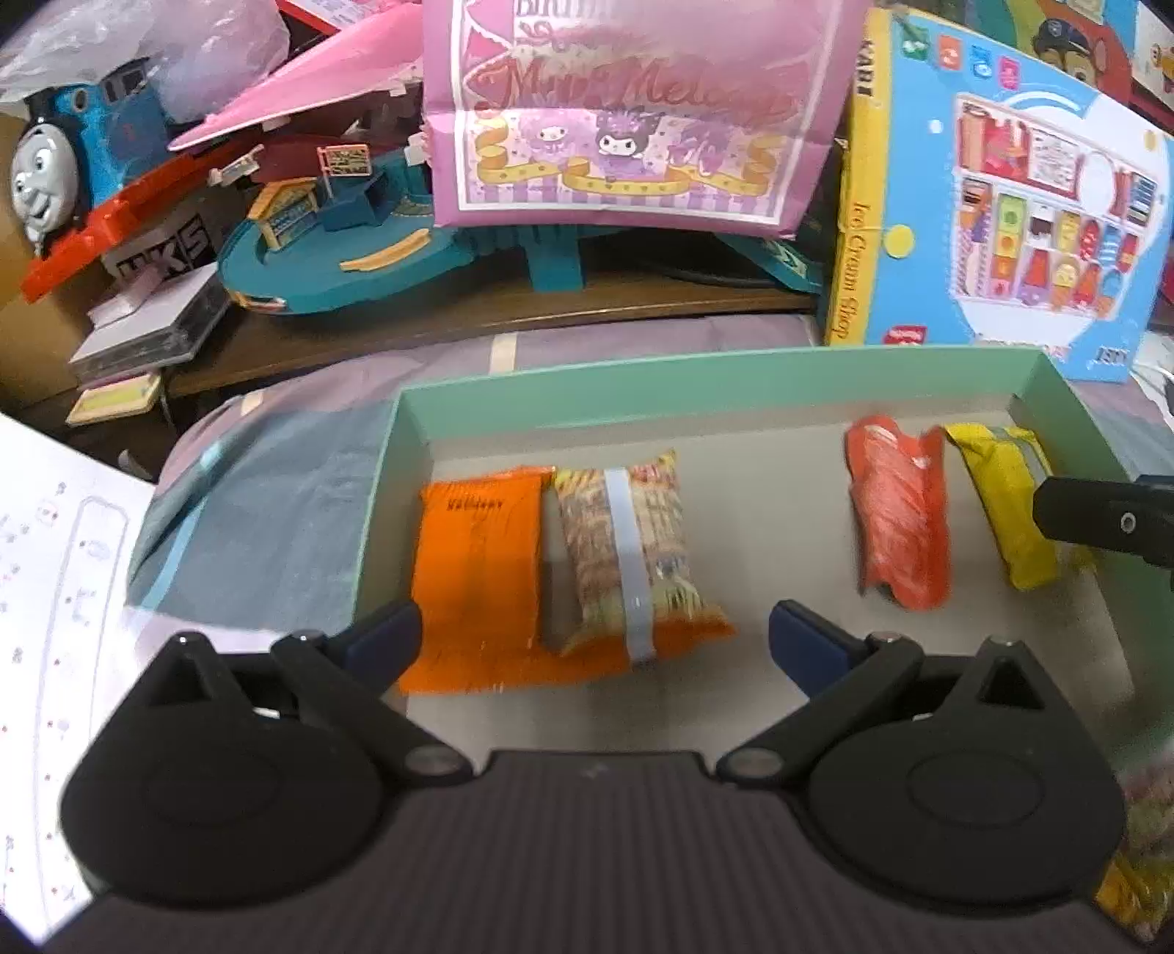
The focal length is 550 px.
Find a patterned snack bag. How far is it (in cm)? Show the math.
Pixel: (630, 547)
Edge pixels: (620, 468), (651, 659)
Apparent size = sqrt((651 - 620)**2 + (659 - 468)**2) = 193 px
True size ~ 8.0 cm
Depth = focal length * true size / apparent size = 550 * 8.0 / 193 = 22.8 cm
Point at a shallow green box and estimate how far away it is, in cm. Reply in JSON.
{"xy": [704, 374], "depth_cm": 26.5}
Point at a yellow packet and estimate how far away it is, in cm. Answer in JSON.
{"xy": [1010, 505], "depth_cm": 22.8}
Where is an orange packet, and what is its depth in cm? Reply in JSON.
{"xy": [478, 557], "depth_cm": 23.2}
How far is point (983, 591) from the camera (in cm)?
21.8
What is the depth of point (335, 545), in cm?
26.7
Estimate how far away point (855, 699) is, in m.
0.072
